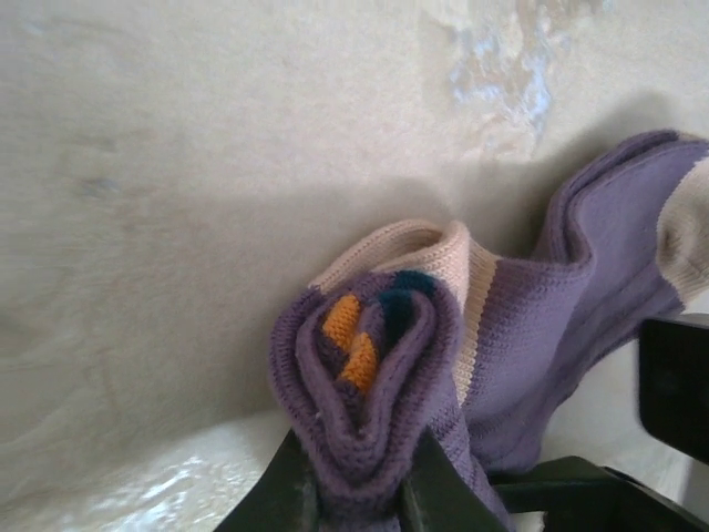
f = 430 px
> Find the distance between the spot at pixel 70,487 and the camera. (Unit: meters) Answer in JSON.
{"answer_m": 0.083}
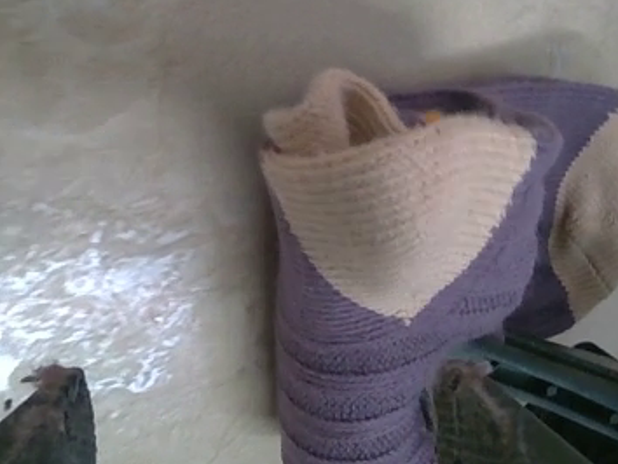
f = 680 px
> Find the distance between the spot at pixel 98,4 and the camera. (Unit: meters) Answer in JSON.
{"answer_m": 0.108}
